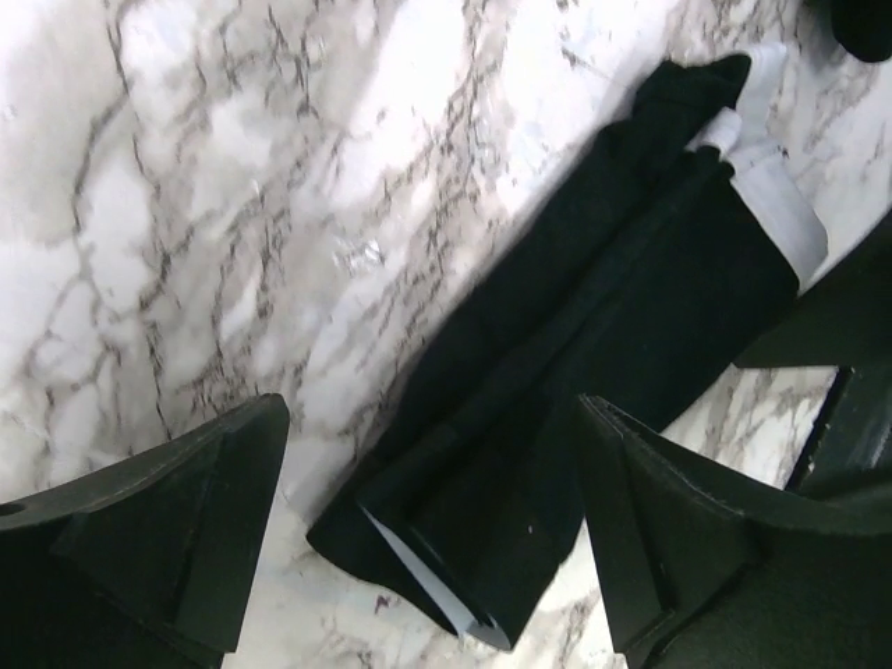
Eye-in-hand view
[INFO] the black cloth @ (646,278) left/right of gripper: Right
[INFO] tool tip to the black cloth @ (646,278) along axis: 5 centimetres
